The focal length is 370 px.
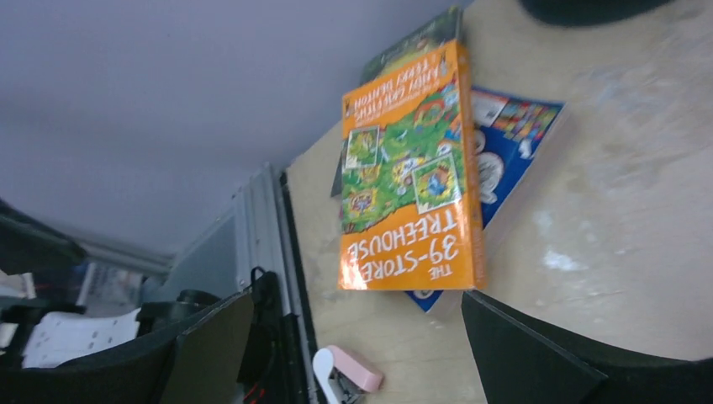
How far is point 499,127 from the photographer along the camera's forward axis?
0.319 metres

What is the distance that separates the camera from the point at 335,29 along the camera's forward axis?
0.460 metres

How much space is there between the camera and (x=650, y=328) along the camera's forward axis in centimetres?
22.4

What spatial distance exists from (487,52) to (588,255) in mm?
249

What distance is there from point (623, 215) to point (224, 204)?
0.563 metres

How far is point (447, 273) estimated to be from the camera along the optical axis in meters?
0.267

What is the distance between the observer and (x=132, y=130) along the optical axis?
1.604 feet

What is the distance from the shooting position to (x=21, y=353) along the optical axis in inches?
16.03

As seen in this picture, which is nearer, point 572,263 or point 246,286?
point 572,263

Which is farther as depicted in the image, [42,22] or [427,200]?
[42,22]

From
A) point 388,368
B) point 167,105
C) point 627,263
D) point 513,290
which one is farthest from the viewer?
point 167,105

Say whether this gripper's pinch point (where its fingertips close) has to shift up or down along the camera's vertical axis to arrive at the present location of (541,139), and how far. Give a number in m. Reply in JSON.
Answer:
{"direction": "up", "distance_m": 0.089}

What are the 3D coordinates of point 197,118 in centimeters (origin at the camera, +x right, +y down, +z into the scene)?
(-22.9, -12.1, 50.0)

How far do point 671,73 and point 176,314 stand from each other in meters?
0.452

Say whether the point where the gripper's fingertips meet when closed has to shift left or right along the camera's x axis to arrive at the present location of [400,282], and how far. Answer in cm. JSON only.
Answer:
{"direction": "right", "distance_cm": 3.3}

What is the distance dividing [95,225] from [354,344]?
49.9cm

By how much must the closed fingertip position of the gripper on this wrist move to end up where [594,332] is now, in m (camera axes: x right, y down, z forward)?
(0.158, 0.048, 0.096)

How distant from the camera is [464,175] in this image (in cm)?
27.1

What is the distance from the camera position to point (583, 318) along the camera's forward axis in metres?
0.249

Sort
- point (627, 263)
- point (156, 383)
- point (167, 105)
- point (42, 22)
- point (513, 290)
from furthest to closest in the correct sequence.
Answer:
point (167, 105) → point (42, 22) → point (513, 290) → point (627, 263) → point (156, 383)

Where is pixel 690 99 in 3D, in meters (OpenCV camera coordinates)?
(0.235, -0.076, 0.258)

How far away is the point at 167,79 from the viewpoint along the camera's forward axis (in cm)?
45.2

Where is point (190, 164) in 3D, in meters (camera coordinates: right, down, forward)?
(-0.263, -0.064, 0.553)

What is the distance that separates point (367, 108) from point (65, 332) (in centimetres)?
40.6

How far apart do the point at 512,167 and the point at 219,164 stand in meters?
0.440

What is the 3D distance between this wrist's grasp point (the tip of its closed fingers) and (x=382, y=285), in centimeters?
16.4

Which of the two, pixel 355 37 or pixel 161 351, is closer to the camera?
pixel 161 351
